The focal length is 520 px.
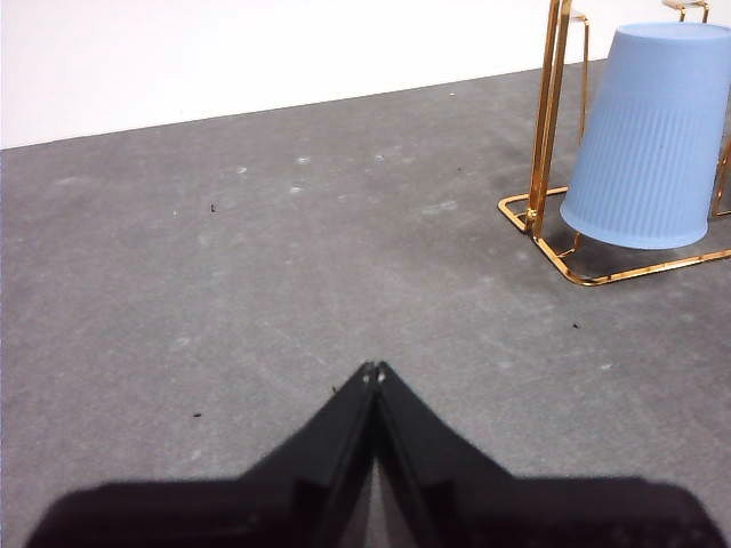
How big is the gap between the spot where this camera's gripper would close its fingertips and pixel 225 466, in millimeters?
149

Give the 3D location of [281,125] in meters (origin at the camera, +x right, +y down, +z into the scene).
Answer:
(-0.114, -0.185, 0.641)

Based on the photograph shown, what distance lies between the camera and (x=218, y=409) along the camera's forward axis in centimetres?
27.5

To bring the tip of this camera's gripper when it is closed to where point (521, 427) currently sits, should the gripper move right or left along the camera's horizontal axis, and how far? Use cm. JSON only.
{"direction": "right", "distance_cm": 7.2}

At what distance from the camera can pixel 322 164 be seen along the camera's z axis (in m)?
0.530

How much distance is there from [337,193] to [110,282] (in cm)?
20.2

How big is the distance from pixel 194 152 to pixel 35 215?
0.566 ft

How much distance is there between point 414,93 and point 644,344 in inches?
20.27

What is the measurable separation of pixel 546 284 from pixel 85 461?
11.13 inches

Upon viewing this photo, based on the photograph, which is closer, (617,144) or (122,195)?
(617,144)

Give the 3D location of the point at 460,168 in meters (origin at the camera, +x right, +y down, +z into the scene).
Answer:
(0.084, -0.103, 0.503)

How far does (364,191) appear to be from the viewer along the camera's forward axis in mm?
476

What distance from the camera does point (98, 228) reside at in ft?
1.467

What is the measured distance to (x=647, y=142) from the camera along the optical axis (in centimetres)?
26.9

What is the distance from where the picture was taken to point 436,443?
0.089 meters

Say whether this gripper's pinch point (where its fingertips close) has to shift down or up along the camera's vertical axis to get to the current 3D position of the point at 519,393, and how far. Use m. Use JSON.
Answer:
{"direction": "down", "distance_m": 0.035}

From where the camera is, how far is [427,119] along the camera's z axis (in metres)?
0.624

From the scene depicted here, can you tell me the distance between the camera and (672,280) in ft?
1.104

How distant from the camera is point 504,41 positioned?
28.93 inches

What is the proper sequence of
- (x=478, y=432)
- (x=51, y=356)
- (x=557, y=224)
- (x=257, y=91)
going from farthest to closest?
1. (x=257, y=91)
2. (x=557, y=224)
3. (x=51, y=356)
4. (x=478, y=432)

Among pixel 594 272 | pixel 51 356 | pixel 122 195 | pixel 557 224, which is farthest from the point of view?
pixel 122 195

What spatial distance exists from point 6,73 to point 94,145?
0.123 meters

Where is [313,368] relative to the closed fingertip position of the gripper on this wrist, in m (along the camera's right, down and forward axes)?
(-0.034, 0.026, 0.162)

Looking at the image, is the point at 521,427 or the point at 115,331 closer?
the point at 521,427

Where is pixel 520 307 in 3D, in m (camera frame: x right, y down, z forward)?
(0.092, 0.021, 0.326)

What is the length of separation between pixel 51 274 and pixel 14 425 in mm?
151
